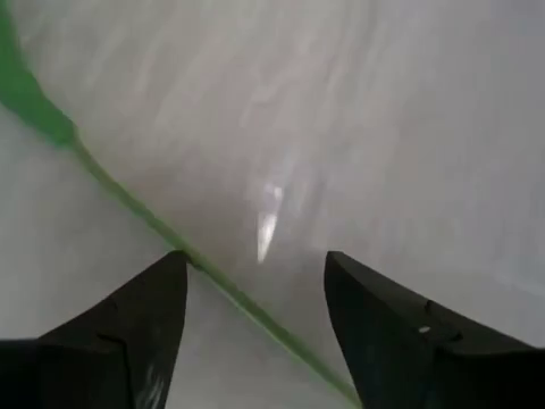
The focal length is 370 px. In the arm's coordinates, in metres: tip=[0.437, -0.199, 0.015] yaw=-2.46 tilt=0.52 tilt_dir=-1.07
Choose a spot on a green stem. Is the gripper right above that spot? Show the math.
Green stem: at (128, 205)
Spot straight below the gripper: (246, 267)
Error right in the image ≈ -0.041 m
Error up in the image ≈ 0.021 m
Image right, in the arm's axes = (cos(yaw), sin(yaw)) = (cos(-2.46), sin(-2.46)) = (-0.777, -0.630)
Image up, in the arm's axes = (-sin(yaw), cos(yaw)) = (0.630, -0.777)
Move = error right * image right + error up * image up = -0.041 * (-0.777, -0.630) + 0.021 * (0.630, -0.777) = (0.045, 0.010) m
Target = tip + move = (0.437, -0.199) + (0.045, 0.010) = (0.482, -0.189) m
Distance to move = sqrt(0.045^2 + 0.010^2) = 0.046 m
Lined up (within 0.02 m)? 0.046 >= 0.02, so no
